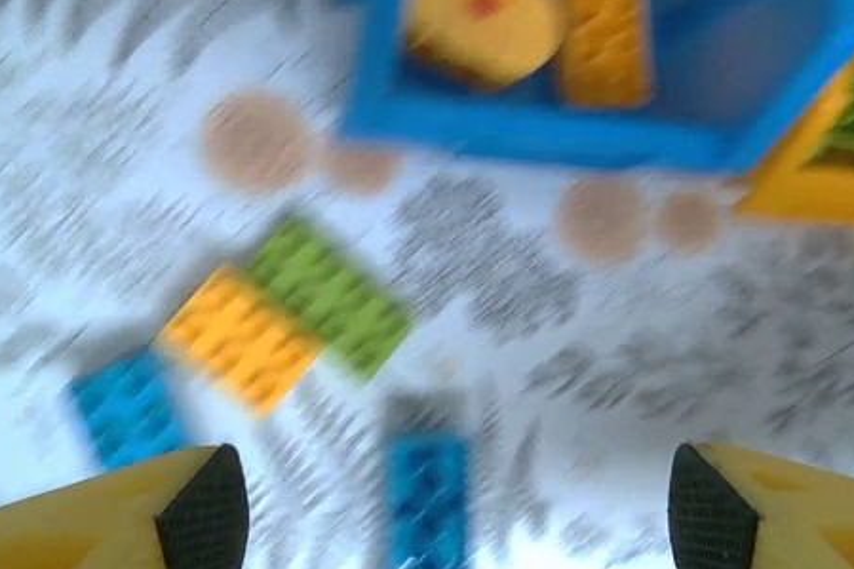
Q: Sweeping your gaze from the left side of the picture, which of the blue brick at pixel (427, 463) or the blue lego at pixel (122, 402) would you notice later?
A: the blue brick
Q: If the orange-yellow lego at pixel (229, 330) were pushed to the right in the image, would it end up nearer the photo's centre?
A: yes
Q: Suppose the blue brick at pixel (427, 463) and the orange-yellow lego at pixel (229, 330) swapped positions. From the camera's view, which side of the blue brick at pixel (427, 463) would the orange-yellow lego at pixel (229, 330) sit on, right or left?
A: right
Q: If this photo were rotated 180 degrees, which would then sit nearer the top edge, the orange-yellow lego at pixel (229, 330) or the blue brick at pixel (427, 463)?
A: the blue brick
